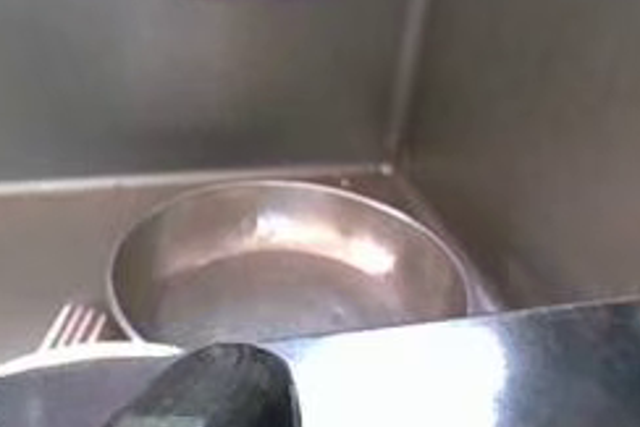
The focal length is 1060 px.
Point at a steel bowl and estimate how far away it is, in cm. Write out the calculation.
Location: (234, 258)
Endpoints: (111, 275), (442, 242)
Size in the image = √((442 − 111)² + (275 − 242)²) = 333 px
Actual size ≈ 16.8 cm
Depth = focal length × actual size ÷ size in the image = 1060 × 16.8 ÷ 333 = 53.5 cm
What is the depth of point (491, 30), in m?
0.541
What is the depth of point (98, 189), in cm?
58.0
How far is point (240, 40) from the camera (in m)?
0.570
